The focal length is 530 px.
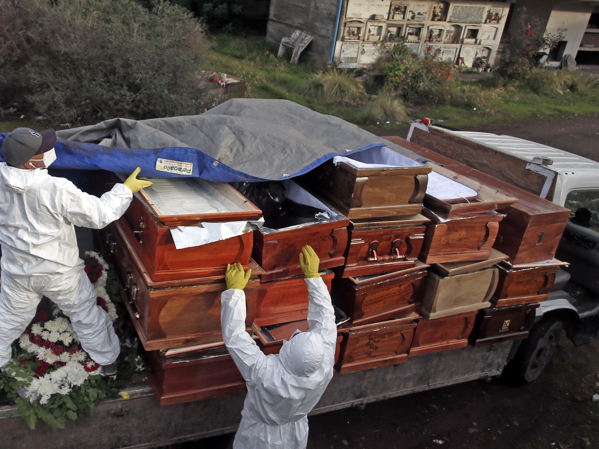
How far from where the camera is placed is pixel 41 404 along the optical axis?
2924 mm

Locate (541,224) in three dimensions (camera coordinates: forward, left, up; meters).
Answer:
(4.61, -1.85, 0.00)

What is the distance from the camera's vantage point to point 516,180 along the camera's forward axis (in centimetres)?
537

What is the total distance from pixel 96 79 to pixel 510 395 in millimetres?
8763

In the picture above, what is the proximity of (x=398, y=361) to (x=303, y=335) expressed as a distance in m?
1.55

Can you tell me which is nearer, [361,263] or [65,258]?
[65,258]

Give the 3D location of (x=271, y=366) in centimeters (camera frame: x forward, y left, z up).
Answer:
(306, 18, -82)

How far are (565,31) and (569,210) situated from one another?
2038cm

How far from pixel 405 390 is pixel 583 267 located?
100 inches

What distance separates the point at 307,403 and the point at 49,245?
187 cm

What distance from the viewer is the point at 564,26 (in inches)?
880

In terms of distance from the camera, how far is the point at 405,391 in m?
4.58

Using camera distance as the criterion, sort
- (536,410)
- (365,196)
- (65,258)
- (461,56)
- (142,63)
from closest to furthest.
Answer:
(65,258) → (365,196) → (536,410) → (142,63) → (461,56)

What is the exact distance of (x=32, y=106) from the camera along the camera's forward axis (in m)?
11.0

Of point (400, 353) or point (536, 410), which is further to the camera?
point (536, 410)

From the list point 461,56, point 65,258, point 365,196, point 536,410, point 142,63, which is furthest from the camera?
point 461,56

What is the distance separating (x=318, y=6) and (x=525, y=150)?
1355cm

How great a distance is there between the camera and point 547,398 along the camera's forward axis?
5.72 metres

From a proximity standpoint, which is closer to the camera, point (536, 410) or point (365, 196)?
point (365, 196)

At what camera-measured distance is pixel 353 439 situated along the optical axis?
15.3 feet

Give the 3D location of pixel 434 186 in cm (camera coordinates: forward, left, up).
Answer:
(455, -104, 31)

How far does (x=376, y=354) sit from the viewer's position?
419cm

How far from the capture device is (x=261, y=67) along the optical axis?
17.2 meters
